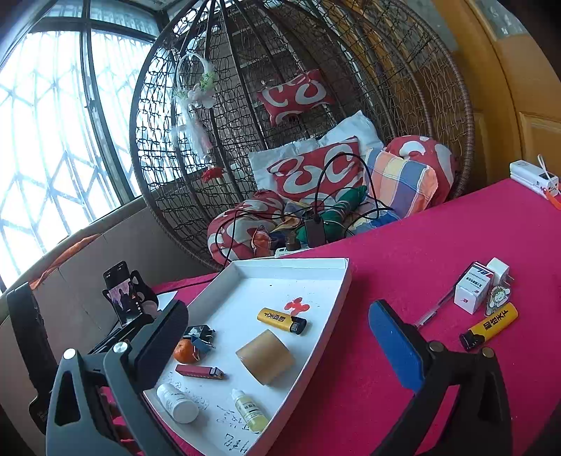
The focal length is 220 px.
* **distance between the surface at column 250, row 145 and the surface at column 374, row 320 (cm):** 97
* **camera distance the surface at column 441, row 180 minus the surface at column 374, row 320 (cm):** 23
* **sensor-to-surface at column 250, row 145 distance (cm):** 93
